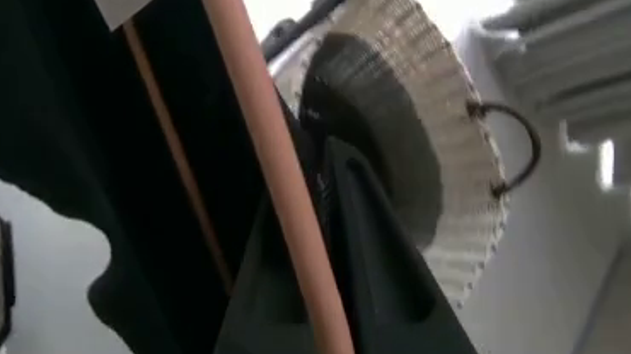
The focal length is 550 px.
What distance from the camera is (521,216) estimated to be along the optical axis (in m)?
1.436

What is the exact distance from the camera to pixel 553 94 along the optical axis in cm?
139.4

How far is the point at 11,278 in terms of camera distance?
0.769 metres

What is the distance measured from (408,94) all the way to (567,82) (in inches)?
22.62

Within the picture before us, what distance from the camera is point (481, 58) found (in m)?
1.422

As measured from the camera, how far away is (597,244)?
153.4 cm

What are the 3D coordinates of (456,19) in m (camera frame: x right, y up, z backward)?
(0.348, 0.393, -1.402)

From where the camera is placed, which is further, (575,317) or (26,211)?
(575,317)

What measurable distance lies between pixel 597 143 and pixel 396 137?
2.234ft

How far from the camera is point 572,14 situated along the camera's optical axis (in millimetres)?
1218

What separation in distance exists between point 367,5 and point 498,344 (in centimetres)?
92.0

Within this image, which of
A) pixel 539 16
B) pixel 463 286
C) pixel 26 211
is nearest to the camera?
pixel 463 286

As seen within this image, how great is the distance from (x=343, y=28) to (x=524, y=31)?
0.674 meters

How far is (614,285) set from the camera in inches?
59.51

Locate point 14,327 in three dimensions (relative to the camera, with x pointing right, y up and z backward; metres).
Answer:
(-0.544, -0.274, -0.959)

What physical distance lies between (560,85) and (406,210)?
59.3 cm

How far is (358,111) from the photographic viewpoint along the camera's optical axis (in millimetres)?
1061

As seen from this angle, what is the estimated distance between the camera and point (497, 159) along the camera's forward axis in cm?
84.6

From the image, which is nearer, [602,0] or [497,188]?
[497,188]

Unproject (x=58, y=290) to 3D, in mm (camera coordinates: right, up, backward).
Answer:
(-478, -212, -996)

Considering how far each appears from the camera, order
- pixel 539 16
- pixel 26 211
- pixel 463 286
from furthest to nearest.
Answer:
1. pixel 539 16
2. pixel 26 211
3. pixel 463 286

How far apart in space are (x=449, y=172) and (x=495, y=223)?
0.135 meters

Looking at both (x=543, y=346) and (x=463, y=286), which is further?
(x=543, y=346)
